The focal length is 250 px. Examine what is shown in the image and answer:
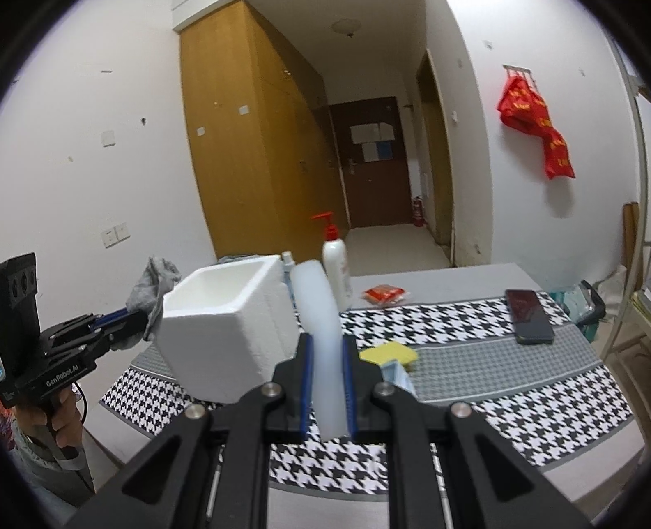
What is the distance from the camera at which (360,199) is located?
3.90 m

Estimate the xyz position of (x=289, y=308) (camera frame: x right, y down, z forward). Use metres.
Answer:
(-0.060, 0.072, 0.413)

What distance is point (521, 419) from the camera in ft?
0.63

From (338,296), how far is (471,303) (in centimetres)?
27.3

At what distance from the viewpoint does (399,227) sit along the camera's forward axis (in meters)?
3.77

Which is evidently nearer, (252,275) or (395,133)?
(252,275)

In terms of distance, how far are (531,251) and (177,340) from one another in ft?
5.56

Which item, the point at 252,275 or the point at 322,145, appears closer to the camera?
the point at 252,275

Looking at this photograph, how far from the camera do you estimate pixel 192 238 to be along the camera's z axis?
5.038 feet

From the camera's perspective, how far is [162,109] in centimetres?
116.2

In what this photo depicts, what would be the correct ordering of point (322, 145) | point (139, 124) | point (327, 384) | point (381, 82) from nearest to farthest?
point (327, 384) < point (139, 124) < point (322, 145) < point (381, 82)

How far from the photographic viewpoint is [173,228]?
4.473 feet

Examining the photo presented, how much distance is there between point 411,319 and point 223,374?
0.33 metres

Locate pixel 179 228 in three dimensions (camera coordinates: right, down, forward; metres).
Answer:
(-0.937, -0.239, 1.412)

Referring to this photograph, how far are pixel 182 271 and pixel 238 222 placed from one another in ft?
1.65

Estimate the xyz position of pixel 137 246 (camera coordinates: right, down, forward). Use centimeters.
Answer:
(-102.0, -10.9, 108.9)

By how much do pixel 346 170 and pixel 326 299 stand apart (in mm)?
3950

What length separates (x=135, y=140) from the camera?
1.01 m

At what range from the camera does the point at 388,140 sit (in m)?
3.44

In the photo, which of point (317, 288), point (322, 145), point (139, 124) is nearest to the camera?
point (317, 288)

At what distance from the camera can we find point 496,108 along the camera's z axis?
0.88 metres

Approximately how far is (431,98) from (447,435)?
299.9cm

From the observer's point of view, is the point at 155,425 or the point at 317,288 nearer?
the point at 317,288
